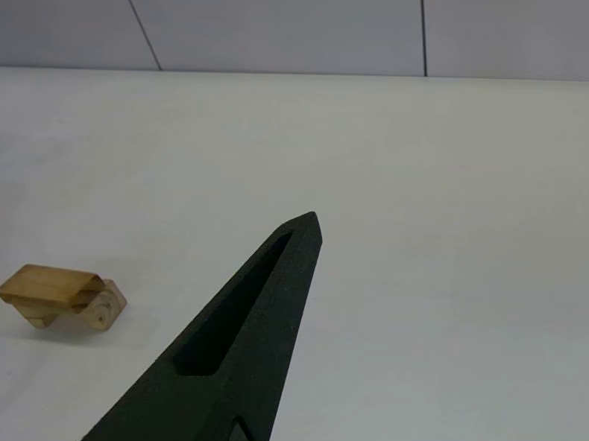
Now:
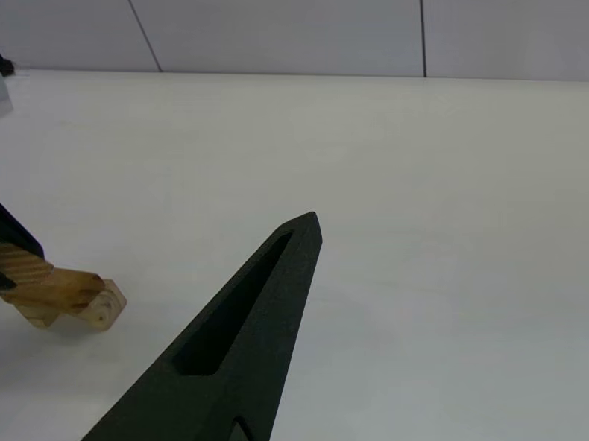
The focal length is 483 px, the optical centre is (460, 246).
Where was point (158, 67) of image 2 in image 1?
[157, 65]
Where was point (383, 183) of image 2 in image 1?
[383, 183]
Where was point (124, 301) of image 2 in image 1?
[123, 301]
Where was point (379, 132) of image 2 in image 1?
[379, 132]
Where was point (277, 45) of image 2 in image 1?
[277, 44]
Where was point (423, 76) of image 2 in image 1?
[424, 75]
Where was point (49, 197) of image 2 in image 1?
[49, 197]
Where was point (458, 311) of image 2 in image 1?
[458, 312]
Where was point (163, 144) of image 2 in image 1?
[163, 144]
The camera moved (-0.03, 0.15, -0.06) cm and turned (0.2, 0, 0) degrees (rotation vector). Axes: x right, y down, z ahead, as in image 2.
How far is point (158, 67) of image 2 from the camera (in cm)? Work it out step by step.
Same point in image 1: (157, 65)
Lens distortion: small
Corrected for the turn = (157, 65) rotated by (-0.2, 0, 0) degrees = (157, 67)
Parallax in x = 157 - 158 = -1 px, too small to triangulate
Depth by eye ≈ 72.9 cm
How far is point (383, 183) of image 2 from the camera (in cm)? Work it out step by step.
Same point in image 1: (383, 183)
Lens distortion: small
Corrected for the turn = (383, 183) rotated by (-0.2, 0, 0) degrees = (383, 185)
Parallax in y = 185 - 183 = 2 px, too small to triangulate
Depth by eye ≈ 51.6 cm
